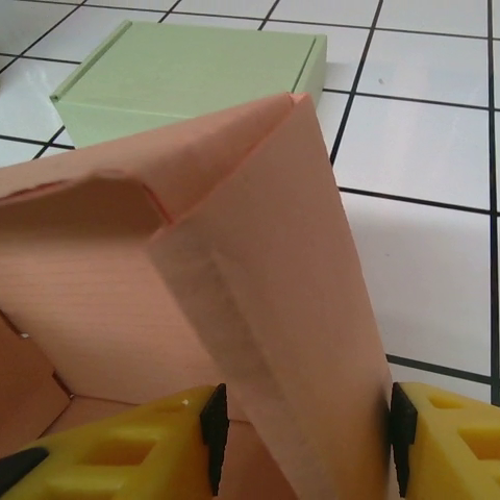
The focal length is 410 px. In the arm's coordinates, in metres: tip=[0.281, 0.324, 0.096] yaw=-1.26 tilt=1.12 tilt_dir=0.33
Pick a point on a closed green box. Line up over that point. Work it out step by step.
Closed green box: pixel (195, 73)
Going straight down, the gripper lands at: (319, 476)
Error right in the picture ≈ -0.069 m
Error up in the picture ≈ 0.222 m
Picture right, in the arm's axes = (cos(yaw), sin(yaw)) = (cos(-1.26), sin(-1.26)) = (0.306, -0.952)
Picture up, in the arm's axes = (-sin(yaw), cos(yaw)) = (0.952, 0.306)
Move = error right * picture right + error up * picture up = -0.069 * (0.306, -0.952) + 0.222 * (0.952, 0.306) = (0.190, 0.134) m
Target = tip + move = (0.281, 0.324) + (0.190, 0.134) = (0.471, 0.458) m
Distance to move = sqrt(0.190^2 + 0.134^2) = 0.232 m
Lined up before the move (within 0.02 m)? 0.232 >= 0.02, so no
